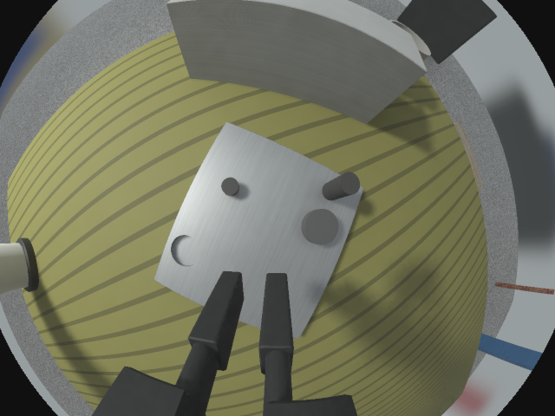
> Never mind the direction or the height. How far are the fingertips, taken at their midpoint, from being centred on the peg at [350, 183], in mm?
~89 mm
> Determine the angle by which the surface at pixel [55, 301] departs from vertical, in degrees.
~90 degrees
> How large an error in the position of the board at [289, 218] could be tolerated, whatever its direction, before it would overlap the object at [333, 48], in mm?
~53 mm
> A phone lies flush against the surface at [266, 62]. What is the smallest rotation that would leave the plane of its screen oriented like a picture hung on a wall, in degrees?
~0 degrees
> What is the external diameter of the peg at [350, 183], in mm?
~17 mm
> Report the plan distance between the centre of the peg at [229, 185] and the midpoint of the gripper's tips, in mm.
~61 mm
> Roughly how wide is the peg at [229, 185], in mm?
~14 mm
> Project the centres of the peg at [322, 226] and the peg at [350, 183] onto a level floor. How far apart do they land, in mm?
~33 mm
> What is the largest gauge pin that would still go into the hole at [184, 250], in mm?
~27 mm
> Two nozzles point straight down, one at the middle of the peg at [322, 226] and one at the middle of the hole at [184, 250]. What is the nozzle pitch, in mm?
~113 mm
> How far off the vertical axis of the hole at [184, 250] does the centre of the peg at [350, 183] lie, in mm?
~134 mm
